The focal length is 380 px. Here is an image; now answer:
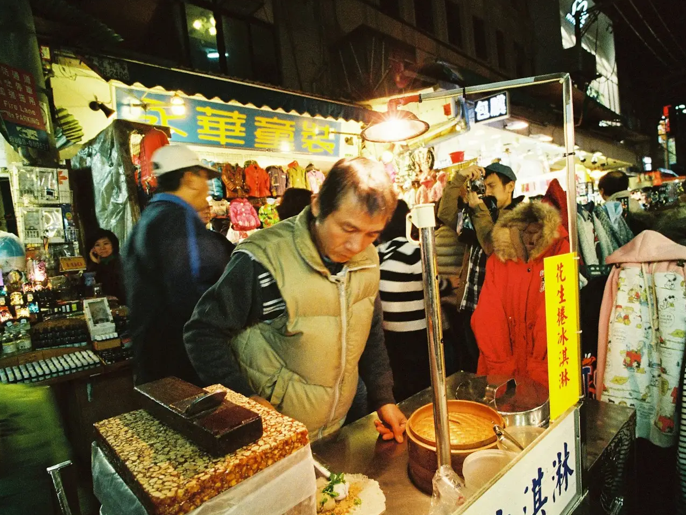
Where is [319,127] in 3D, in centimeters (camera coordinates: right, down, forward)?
(-42, -236, 703)

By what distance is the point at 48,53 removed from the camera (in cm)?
480

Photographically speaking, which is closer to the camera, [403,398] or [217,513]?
[217,513]

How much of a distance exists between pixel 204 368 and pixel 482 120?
5.40 m

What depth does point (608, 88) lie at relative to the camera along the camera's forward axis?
22.2 m

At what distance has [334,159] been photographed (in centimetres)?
754

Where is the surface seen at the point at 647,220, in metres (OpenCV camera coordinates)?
(3.77, -0.45, 4.60)

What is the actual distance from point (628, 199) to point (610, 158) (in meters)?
15.4

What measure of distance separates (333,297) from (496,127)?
7.31 meters

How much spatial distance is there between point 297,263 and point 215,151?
5.05 metres

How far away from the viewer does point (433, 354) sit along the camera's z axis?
1045 millimetres

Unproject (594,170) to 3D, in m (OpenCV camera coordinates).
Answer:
(10.23, -3.52, 15.20)

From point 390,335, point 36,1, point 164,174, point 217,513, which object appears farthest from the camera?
point 36,1

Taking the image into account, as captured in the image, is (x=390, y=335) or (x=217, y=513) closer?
(x=217, y=513)

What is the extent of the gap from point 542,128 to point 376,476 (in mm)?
10742

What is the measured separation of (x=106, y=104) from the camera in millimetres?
5253

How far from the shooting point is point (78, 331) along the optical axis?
163 inches

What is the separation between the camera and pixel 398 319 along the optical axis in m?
3.30

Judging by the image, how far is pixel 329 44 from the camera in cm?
1027

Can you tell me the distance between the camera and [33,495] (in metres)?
1.25

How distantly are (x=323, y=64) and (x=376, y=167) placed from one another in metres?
9.61

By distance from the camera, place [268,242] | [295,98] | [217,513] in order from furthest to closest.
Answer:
[295,98], [268,242], [217,513]
